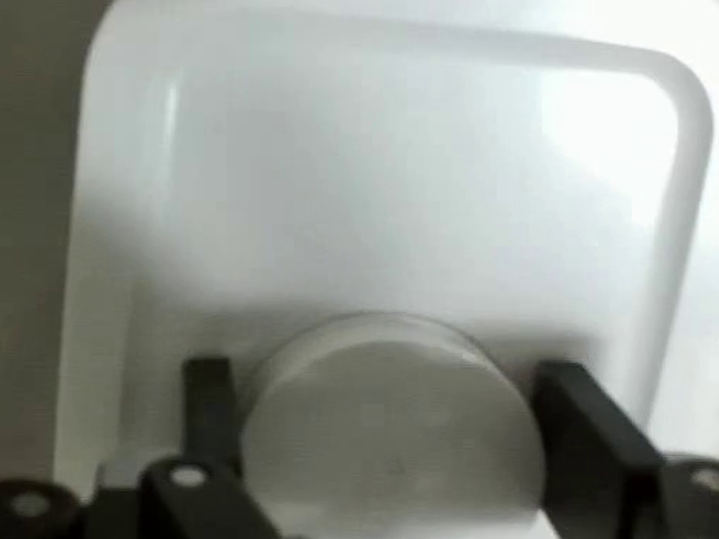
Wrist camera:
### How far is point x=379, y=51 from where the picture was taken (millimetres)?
161 mm

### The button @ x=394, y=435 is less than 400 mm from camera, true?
yes

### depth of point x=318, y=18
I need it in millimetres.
156 mm

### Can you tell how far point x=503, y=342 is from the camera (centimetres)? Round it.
18 cm

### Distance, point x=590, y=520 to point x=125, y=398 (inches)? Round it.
3 in

